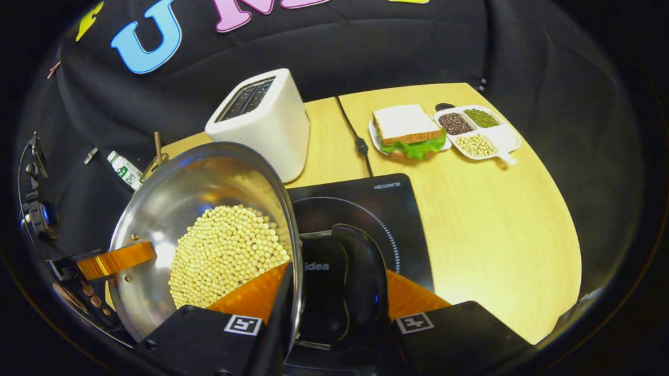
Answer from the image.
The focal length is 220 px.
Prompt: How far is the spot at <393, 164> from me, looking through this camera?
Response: 35.4 centimeters.

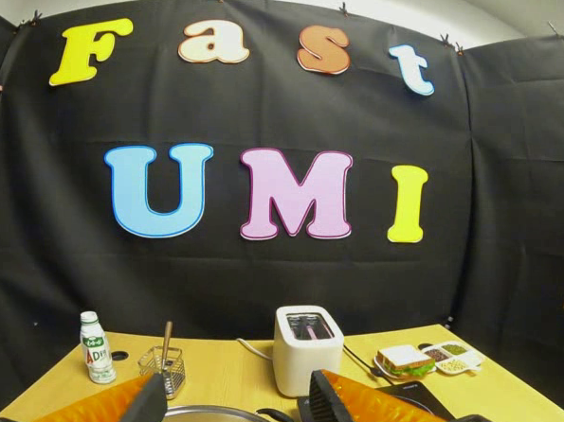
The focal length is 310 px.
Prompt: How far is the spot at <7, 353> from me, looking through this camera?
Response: 59.9 centimeters.

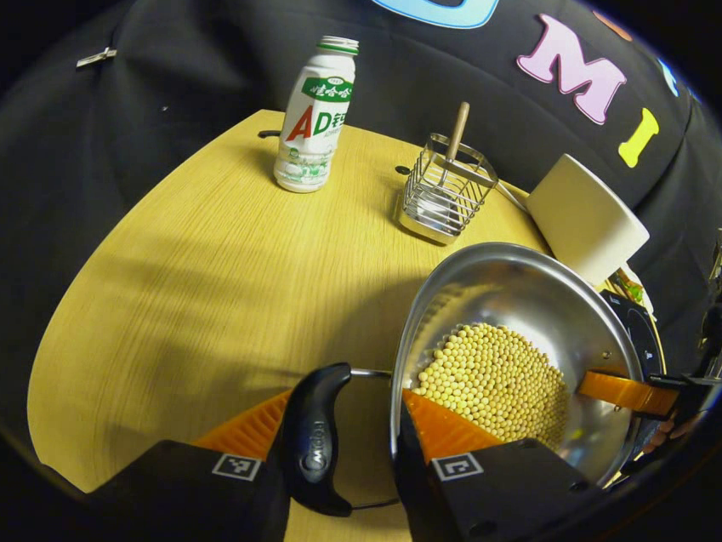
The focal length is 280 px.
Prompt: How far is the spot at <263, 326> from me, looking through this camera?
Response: 17.1 centimeters.

